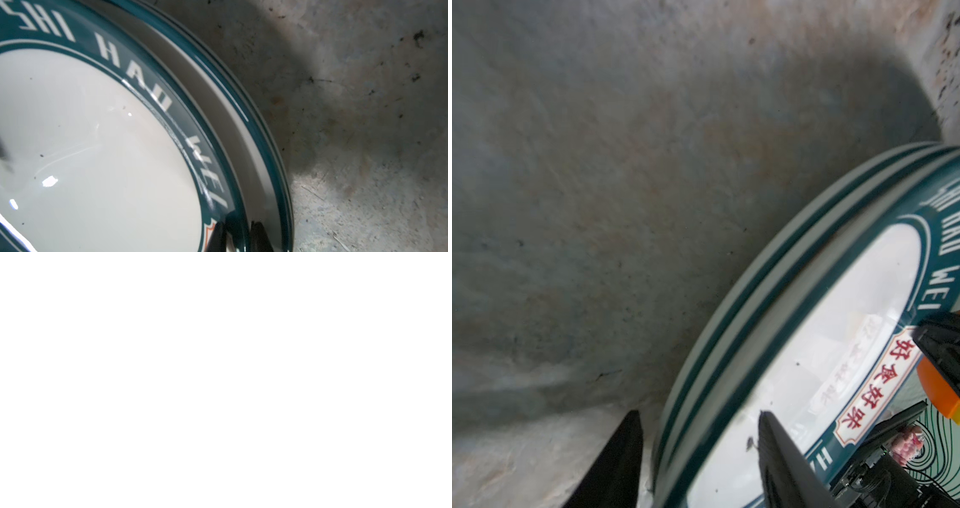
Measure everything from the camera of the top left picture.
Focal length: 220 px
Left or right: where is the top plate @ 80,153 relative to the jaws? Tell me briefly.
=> From what I can see, left.
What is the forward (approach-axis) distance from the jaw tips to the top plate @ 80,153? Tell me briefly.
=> Roughly 3.3 cm.
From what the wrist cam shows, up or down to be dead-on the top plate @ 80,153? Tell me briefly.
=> Nudge it up.
